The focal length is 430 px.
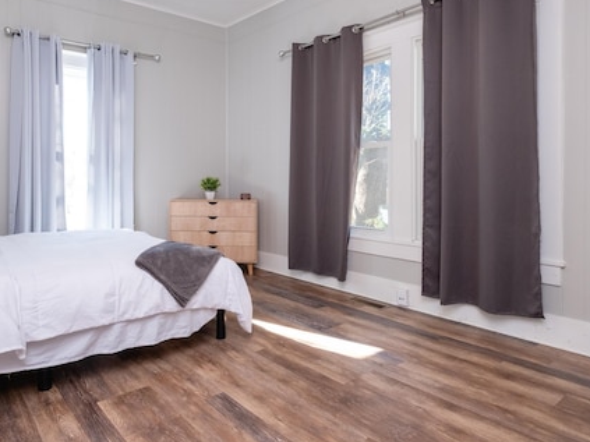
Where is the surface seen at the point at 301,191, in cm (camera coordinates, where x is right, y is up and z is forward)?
(5, 28, 406)

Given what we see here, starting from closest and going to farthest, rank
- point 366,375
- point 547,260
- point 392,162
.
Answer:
point 366,375
point 547,260
point 392,162

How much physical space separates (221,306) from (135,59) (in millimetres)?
2943

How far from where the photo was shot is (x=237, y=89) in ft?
15.6

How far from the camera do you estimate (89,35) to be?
12.4 ft

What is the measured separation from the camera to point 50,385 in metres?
1.93

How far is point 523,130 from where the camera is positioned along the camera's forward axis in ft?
8.75

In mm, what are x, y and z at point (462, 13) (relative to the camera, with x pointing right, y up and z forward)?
(1083, 1371, 2898)

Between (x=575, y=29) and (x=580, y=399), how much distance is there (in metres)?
1.94

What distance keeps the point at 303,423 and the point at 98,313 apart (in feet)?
3.48

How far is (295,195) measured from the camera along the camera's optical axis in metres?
4.09

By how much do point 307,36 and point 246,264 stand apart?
2.31m

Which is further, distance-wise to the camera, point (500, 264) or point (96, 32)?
point (96, 32)

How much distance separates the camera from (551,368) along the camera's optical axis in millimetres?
2426

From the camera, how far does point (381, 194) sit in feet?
11.9

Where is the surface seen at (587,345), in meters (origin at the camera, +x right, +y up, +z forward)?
(1.59, -0.68, 2.62)

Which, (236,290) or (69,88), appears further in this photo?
(69,88)

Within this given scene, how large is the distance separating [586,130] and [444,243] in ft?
3.29

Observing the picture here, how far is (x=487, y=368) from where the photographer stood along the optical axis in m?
2.39

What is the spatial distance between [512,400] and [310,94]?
9.29ft

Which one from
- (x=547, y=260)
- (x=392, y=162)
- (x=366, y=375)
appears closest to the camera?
(x=366, y=375)

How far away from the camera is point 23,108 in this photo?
332 centimetres

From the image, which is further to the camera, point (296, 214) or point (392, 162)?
point (296, 214)
